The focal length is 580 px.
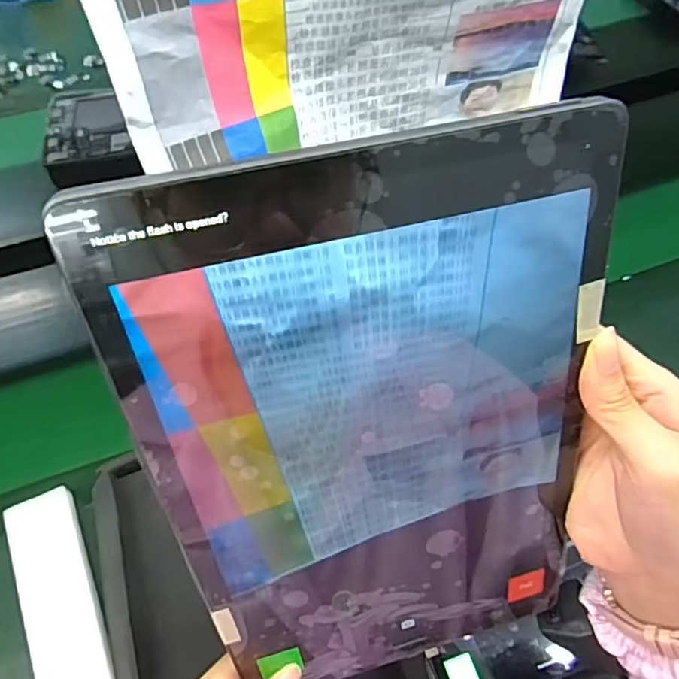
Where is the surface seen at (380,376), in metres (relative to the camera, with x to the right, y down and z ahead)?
(0.014, 0.013, 0.199)

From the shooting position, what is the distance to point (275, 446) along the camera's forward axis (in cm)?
20.3

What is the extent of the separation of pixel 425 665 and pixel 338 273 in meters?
0.354

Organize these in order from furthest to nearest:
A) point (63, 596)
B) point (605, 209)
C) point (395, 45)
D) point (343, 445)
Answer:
1. point (63, 596)
2. point (395, 45)
3. point (343, 445)
4. point (605, 209)

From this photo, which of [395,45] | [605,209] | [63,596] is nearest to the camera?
[605,209]

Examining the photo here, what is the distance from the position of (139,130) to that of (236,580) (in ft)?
0.773

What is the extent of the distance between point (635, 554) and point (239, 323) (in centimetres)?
18.1

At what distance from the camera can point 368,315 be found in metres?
0.187

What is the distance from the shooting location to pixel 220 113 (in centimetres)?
34.2

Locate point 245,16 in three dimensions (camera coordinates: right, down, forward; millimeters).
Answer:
(-48, -166, 315)

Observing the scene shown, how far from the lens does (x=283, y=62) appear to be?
339mm

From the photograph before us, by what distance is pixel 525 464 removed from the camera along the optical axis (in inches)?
9.30

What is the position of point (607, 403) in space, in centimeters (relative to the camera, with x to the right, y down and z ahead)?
(10.0, 2.4, 21.1)

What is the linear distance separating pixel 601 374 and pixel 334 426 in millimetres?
101

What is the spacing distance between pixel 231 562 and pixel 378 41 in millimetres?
300

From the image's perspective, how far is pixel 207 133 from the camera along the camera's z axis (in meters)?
0.343

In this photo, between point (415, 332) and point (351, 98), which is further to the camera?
point (351, 98)

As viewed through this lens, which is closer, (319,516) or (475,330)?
(475,330)

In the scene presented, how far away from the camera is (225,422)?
0.195 meters

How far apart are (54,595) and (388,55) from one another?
47.6cm

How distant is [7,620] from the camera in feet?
1.520

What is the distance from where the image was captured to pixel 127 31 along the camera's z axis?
0.963ft

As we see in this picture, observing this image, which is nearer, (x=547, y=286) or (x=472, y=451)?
(x=547, y=286)
